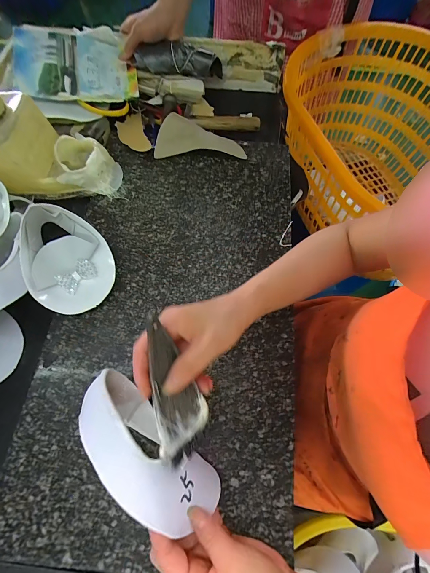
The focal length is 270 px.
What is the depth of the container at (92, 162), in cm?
46.5
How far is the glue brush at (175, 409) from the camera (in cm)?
24.6
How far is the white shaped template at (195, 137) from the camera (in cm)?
49.6
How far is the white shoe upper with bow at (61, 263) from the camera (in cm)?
40.7
